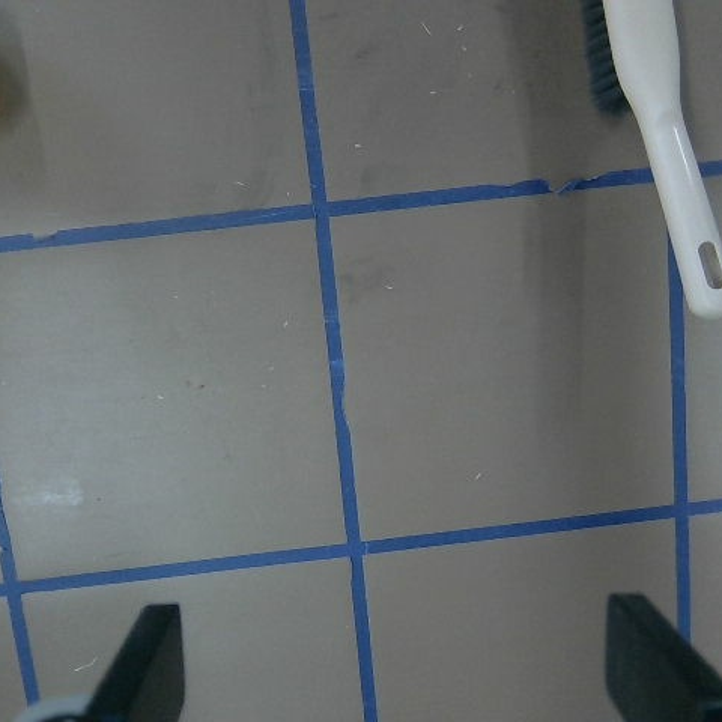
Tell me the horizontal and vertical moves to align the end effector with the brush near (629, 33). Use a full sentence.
Relative to where the gripper currently aims, the brush near (629, 33) lies 15.6 centimetres to the right and 22.3 centimetres up.

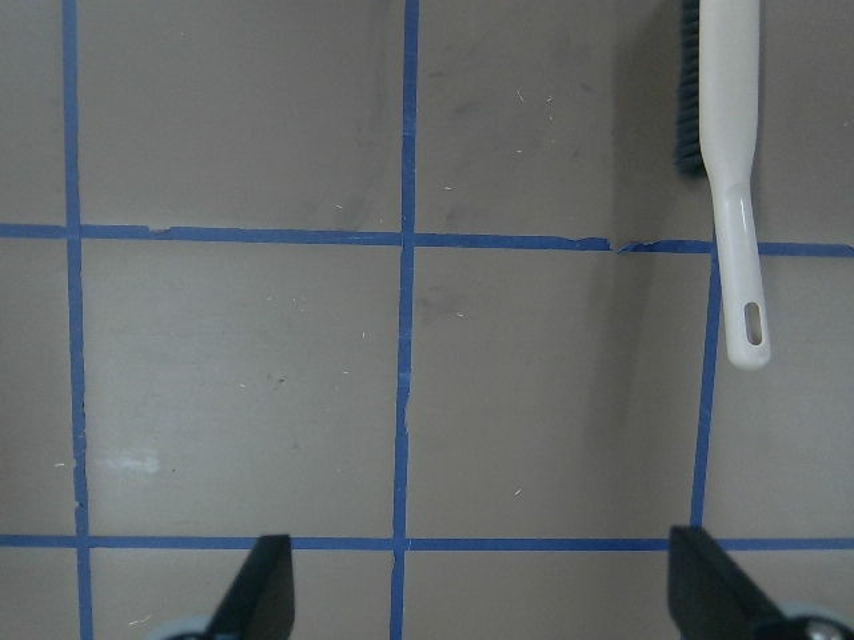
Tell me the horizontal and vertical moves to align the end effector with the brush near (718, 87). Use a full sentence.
Relative to where the gripper currently aims, the brush near (718, 87) lies 17.6 centimetres to the right and 18.6 centimetres up.

